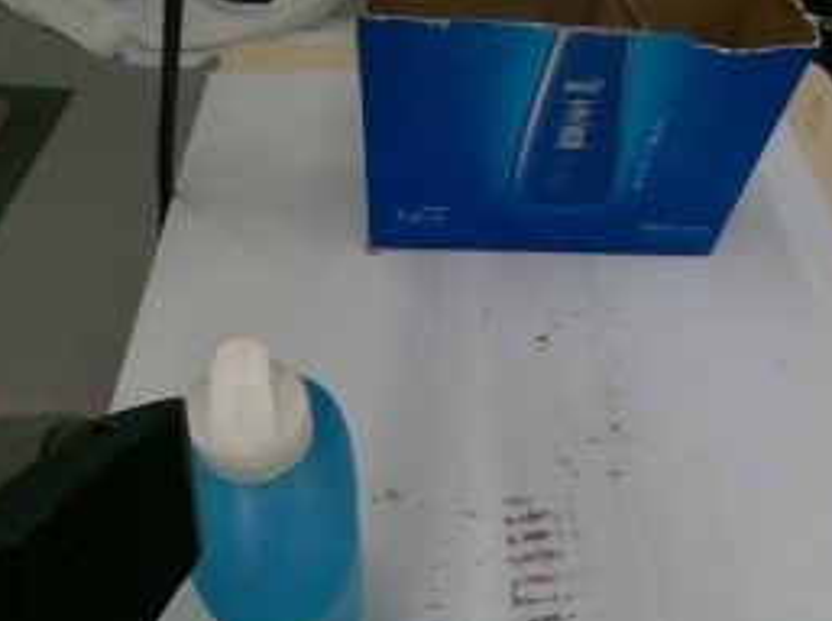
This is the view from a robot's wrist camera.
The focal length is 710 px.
**Question:** How much jaw opening does the white cap require? Tell me briefly.
**Answer:** I'd put it at 32 mm.

**Question:** Which is farther out, the bottle at (280, 567) or the cardboard box? Tell me briefly.
**Answer:** The cardboard box is further away.

